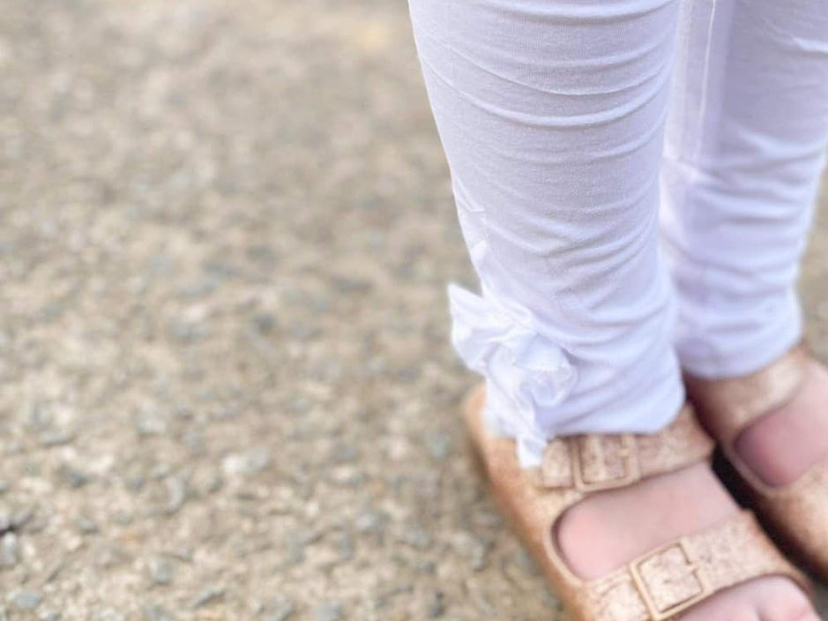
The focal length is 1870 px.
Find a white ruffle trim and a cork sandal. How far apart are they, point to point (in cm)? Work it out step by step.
White ruffle trim: at (510, 367), depth: about 59.7 cm
Cork sandal: at (649, 574), depth: about 61.9 cm
Difference in the image plane: about 8.2 cm
Depth difference = 61.9 - 59.7 = 2.2 cm
Straight-line distance = sqrt(difference in the image plane^2 + depth difference^2) = sqrt(8.2^2 + 2.2^2) = 8.5 cm
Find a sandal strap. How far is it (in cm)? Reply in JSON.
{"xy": [675, 583], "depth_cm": 61.8}
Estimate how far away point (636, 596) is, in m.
0.62
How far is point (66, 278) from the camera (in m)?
0.73
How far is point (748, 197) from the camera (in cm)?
64.3
